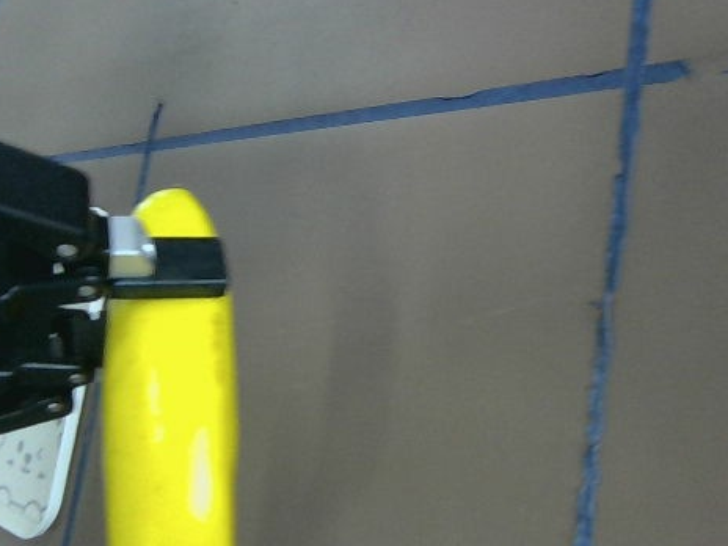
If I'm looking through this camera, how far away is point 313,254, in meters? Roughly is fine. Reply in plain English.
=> I'd say 0.45 m.
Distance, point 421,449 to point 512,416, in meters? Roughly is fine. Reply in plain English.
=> Roughly 0.06 m.
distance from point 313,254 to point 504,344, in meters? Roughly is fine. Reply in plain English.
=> Best guess: 0.15 m.
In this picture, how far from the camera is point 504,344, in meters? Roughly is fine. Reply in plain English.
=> The depth is 0.36 m.
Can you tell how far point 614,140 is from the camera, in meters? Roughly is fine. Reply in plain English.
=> Around 0.34 m.
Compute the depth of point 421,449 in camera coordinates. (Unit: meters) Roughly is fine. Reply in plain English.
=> 0.38 m from the camera.
